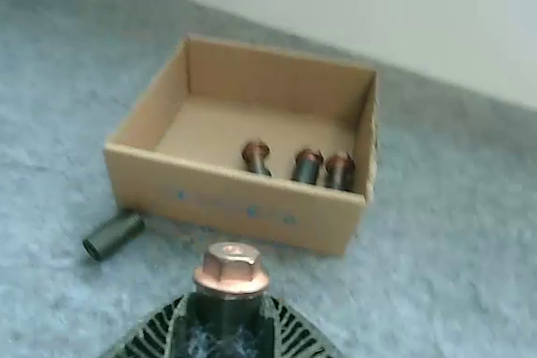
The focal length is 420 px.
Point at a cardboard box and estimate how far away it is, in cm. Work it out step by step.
Location: (221, 205)
Edge pixels: (131, 113), (375, 167)
Span in pixels = sqrt((375 - 131)**2 + (167 - 113)**2) = 250 px
Physical span ~ 15.9 cm
Depth = focal length * physical span / span in pixels = 420 * 15.9 / 250 = 26.7 cm
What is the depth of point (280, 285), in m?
0.25
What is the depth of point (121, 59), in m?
0.41
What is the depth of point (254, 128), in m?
0.34
